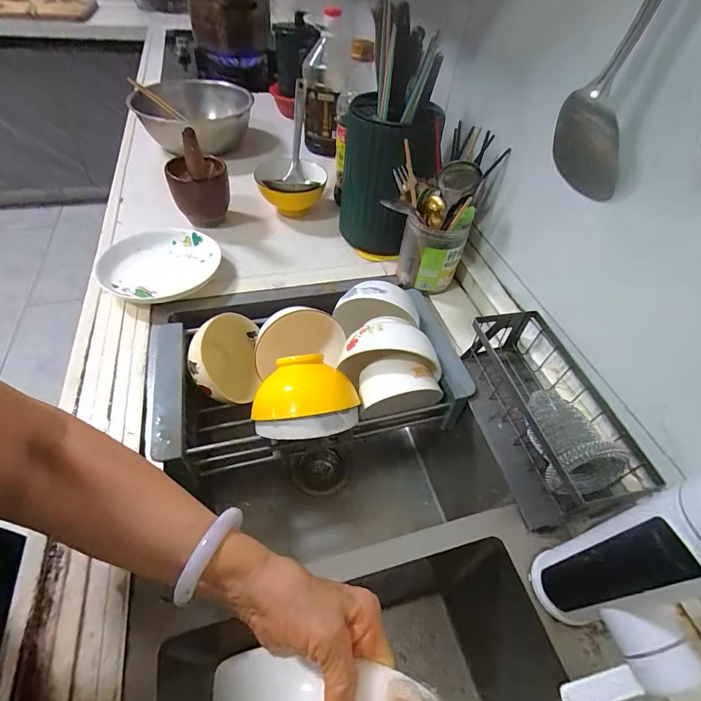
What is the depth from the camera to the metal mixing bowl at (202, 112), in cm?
91.2
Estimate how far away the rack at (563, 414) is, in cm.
44.1
